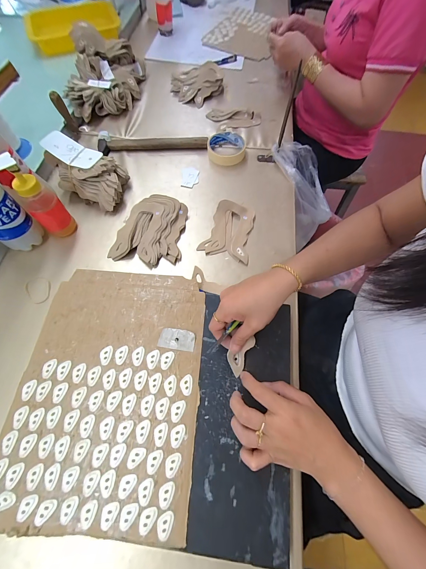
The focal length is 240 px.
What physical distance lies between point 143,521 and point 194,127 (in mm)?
754

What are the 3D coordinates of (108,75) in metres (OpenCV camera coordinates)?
(-0.263, -0.527, 0.602)

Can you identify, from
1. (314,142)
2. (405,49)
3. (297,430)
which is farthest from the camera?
(314,142)

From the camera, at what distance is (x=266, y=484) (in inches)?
11.40

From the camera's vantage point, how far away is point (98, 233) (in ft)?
1.501

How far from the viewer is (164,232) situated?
0.446 m

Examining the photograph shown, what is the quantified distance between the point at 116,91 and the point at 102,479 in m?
0.758

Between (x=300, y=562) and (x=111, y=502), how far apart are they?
0.742ft

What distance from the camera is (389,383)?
0.207 meters

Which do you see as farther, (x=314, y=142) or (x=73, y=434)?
(x=314, y=142)

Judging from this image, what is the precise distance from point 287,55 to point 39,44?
0.673 metres

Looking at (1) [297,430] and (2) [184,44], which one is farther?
(2) [184,44]

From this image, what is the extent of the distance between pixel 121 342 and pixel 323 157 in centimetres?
77.1

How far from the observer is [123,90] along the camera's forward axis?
0.588 meters

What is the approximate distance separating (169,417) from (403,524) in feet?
0.842

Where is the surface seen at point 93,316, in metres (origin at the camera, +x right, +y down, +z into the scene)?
(-0.181, 0.049, 0.364)

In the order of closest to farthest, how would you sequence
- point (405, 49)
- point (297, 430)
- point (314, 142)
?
point (297, 430) → point (405, 49) → point (314, 142)

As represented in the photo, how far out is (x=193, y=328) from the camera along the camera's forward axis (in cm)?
36.1

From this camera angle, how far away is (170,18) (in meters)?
0.750

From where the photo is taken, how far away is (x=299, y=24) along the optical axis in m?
0.616

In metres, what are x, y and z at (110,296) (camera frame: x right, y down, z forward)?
(-0.161, 0.019, 0.378)

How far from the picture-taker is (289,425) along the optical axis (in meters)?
0.266

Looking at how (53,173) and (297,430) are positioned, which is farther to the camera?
(53,173)
